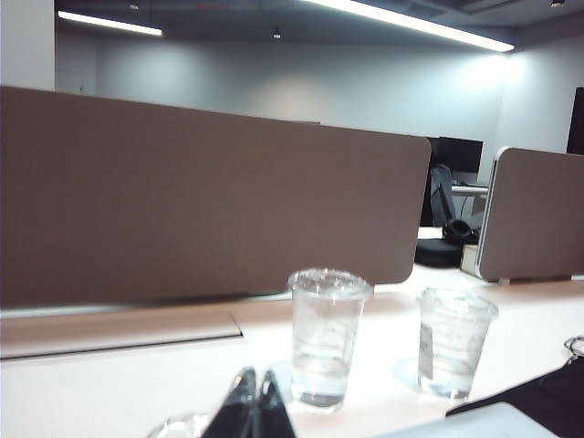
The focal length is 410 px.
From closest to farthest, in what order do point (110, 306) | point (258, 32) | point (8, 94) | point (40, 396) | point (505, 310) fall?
point (40, 396) → point (8, 94) → point (110, 306) → point (505, 310) → point (258, 32)

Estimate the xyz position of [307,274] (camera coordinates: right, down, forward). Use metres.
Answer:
(0.009, 0.065, 0.494)

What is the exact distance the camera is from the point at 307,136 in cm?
74.1

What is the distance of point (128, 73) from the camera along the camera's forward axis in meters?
4.372

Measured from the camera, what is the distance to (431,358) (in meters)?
0.517

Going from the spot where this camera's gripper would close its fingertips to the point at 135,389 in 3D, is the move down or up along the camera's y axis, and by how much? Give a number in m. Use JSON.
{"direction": "down", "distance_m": 0.160}

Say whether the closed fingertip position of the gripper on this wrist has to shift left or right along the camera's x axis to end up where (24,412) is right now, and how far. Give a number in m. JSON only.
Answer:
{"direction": "left", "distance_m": 0.275}

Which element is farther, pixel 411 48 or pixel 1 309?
pixel 411 48

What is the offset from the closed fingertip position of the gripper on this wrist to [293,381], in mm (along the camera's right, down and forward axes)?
(2, 153, 395)

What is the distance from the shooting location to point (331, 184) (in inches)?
30.78

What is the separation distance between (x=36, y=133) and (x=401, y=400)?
0.609 metres

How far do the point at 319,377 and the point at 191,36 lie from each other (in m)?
4.581

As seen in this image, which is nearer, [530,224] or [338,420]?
[338,420]

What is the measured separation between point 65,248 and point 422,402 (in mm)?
556

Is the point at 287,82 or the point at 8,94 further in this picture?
the point at 287,82

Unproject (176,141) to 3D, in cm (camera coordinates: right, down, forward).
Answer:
(-19.6, -12.4, 65.9)

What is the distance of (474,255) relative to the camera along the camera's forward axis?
3.565ft

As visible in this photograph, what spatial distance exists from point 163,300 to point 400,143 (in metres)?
0.539

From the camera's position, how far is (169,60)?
14.405 ft

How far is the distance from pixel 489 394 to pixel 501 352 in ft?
0.486

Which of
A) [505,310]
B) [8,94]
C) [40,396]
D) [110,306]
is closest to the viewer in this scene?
[40,396]

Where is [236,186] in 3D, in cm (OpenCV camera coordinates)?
(-10.9, -5.8, 71.3)

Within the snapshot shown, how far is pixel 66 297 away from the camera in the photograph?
657mm

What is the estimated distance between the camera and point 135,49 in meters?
4.340

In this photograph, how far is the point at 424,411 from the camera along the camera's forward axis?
49.3 centimetres

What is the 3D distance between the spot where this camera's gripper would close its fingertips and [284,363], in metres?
0.503

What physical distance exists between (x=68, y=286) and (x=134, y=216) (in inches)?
5.81
